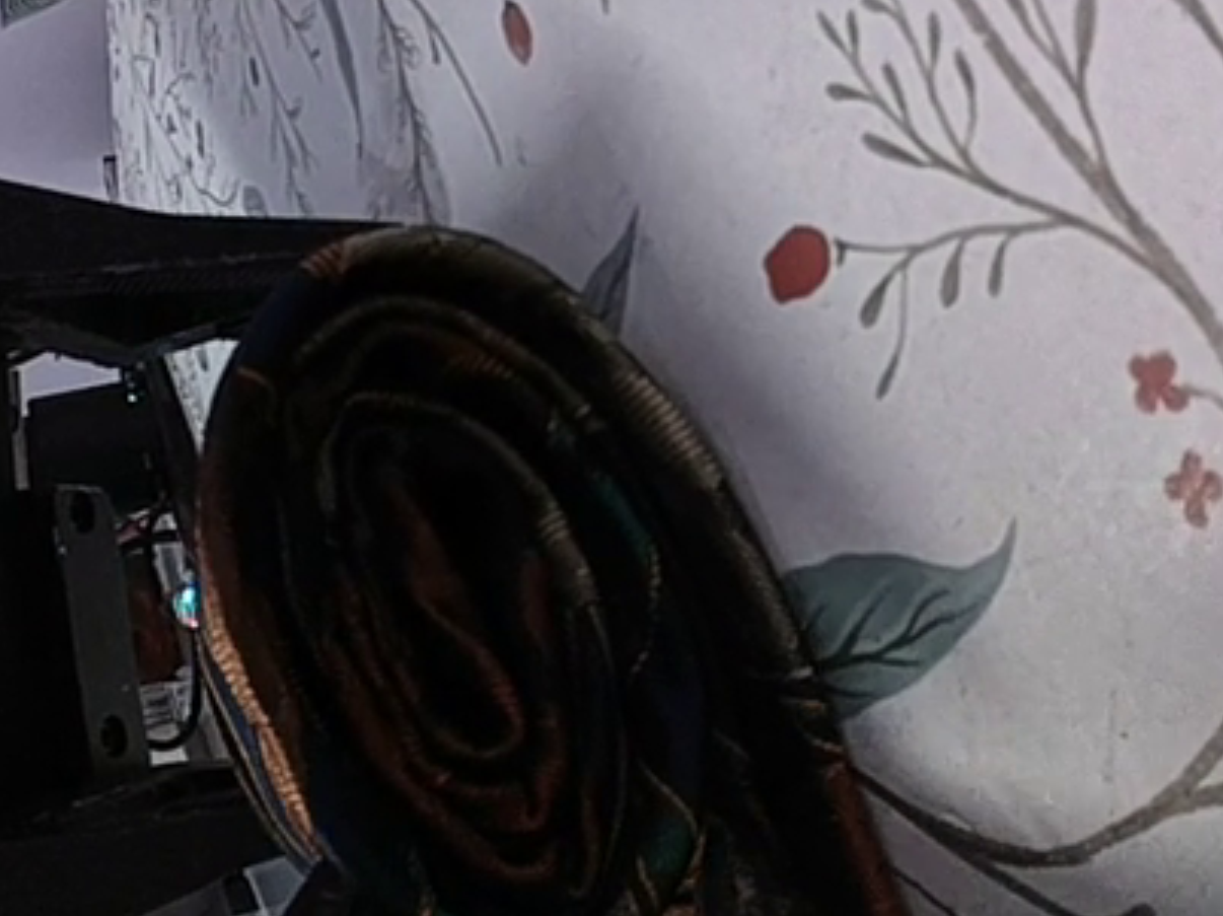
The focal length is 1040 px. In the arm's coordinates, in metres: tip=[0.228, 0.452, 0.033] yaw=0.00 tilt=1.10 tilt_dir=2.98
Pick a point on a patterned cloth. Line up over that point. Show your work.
Patterned cloth: at (518, 689)
Where the gripper would land: (718, 791)
Gap right in the image ≈ -0.007 m
Gap up in the image ≈ 0.017 m
Image right, in the arm's axes = (cos(yaw), sin(yaw)) = (cos(0.00), sin(0.00)) = (1.000, 0.000)
Image up, in the arm's axes = (-sin(yaw), cos(yaw)) = (0.000, 1.000)
Move = gap right × image right + gap up × image up = -0.007 × (1.000, 0.000) + 0.017 × (0.000, 1.000) = (-0.007, 0.017) m
New position = tip + move = (0.228, 0.452) + (-0.007, 0.017) = (0.221, 0.469) m
Distance to move = √((-0.007)² + 0.017²) = 0.018 m
Lined up to begin with (within 0.02 m)? 0.018 < 0.02, so yes
